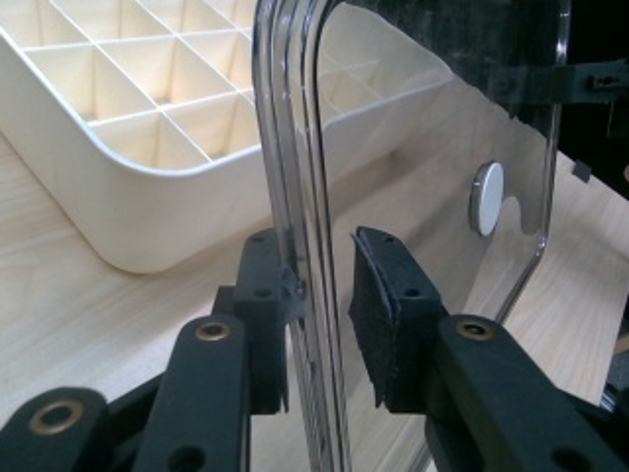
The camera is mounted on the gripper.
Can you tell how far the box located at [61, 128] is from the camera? About 16.2 cm.
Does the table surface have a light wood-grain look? Yes, it does.
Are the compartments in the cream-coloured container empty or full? The compartments that can be seen are empty.
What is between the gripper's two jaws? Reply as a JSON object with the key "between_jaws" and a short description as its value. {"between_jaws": "edge of a clear plastic panel"}
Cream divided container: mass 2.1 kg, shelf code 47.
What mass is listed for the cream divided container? 2.1 kg
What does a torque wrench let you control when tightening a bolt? It lets you control how much turning force is applied to the bolt.
